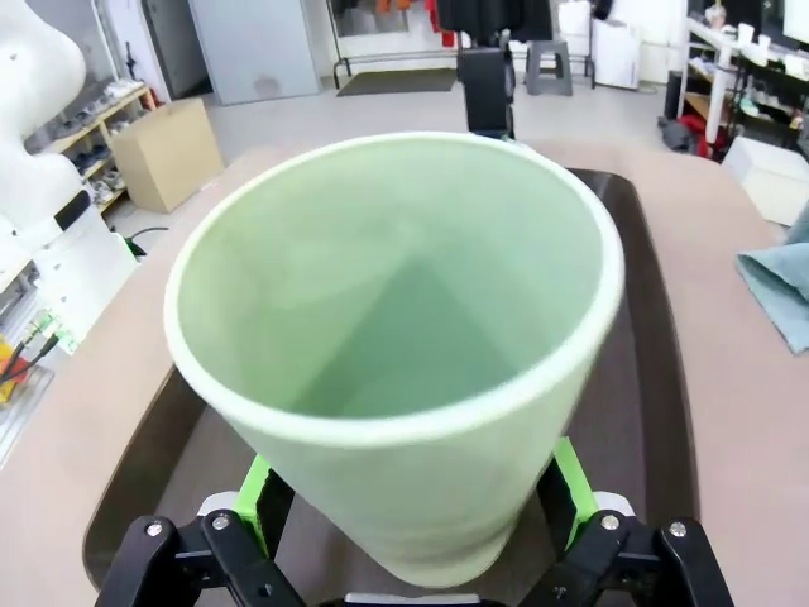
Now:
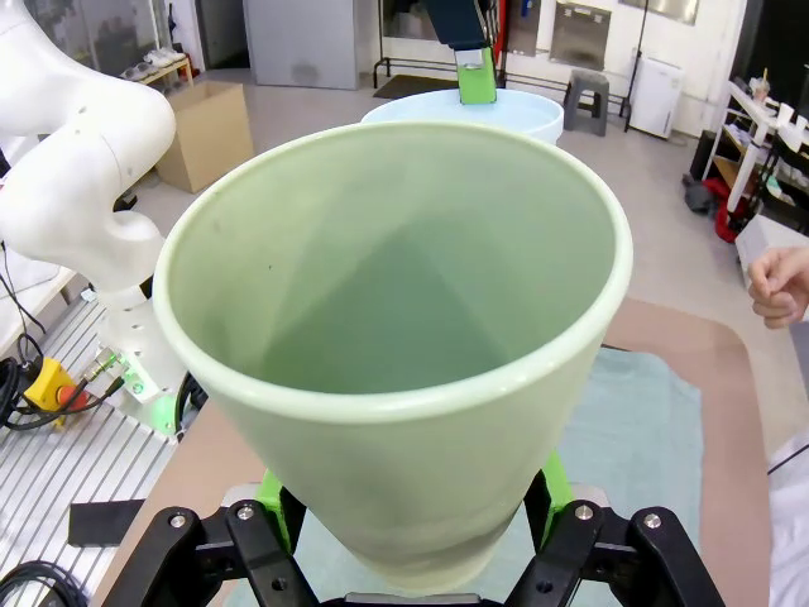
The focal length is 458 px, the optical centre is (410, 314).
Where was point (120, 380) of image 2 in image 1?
[54, 337]
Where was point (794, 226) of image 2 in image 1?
[778, 143]
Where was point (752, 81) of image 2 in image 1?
[707, 11]
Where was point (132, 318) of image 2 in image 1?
[52, 257]
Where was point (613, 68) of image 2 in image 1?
[569, 29]
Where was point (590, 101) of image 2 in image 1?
[553, 65]
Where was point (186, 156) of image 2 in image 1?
[155, 177]
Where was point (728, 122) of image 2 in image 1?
[692, 56]
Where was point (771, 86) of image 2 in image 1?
[727, 12]
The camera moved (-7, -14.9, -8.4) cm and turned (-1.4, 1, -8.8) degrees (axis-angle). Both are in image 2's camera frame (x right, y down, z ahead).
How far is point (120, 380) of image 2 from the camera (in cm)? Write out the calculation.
In image 1: (54, 337)
Lens distortion: too large to triangulate
Depth ≈ 55.0 cm
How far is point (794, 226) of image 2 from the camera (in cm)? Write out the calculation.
In image 1: (778, 143)
Lens distortion: too large to triangulate
Depth ≈ 176.4 cm
